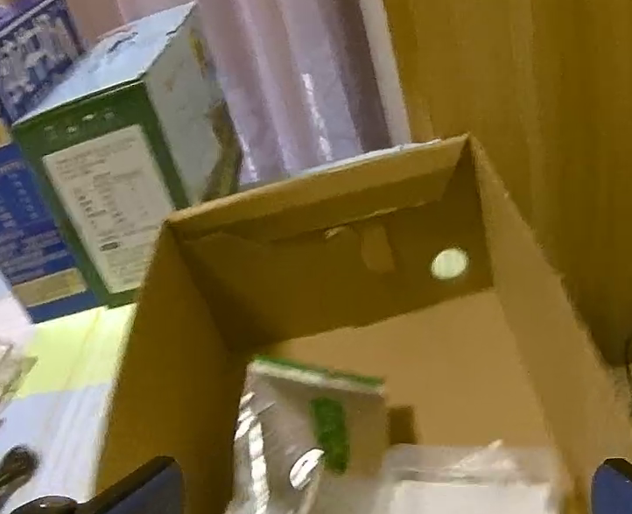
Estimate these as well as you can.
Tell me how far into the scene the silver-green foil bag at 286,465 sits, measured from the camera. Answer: 31.5 centimeters
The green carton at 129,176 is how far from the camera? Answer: 52.9 centimeters
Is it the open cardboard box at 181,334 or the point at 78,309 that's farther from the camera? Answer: the point at 78,309
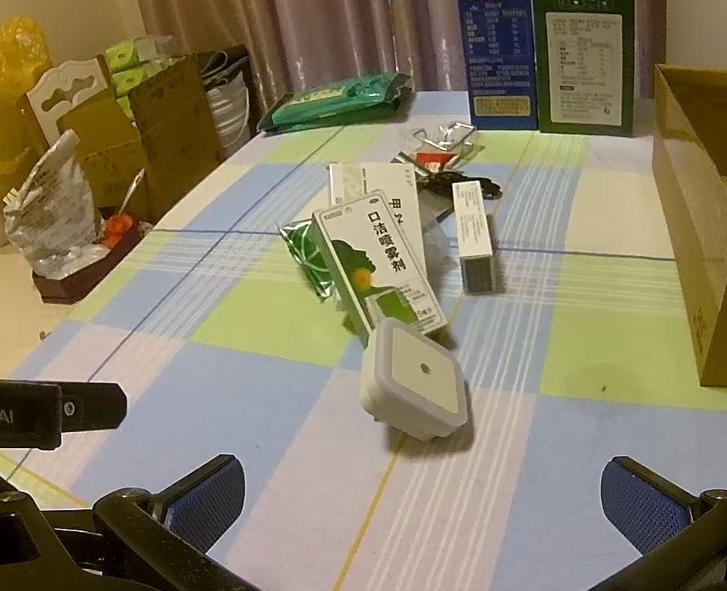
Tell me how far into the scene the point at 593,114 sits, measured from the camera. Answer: 63.1 centimeters
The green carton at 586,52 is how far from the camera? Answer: 58.6 centimeters
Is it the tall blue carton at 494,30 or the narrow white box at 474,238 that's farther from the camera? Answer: the tall blue carton
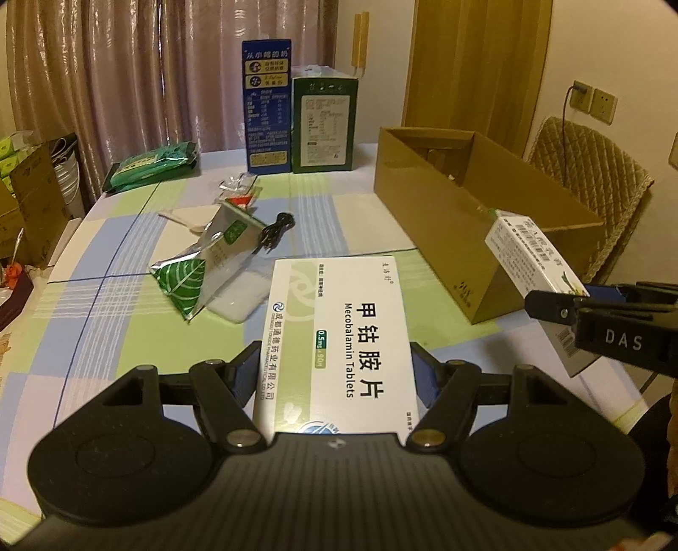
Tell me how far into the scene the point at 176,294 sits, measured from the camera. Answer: 33.3 centimeters
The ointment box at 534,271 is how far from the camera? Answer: 18.3 centimeters
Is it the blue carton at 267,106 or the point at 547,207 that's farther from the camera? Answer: the blue carton at 267,106
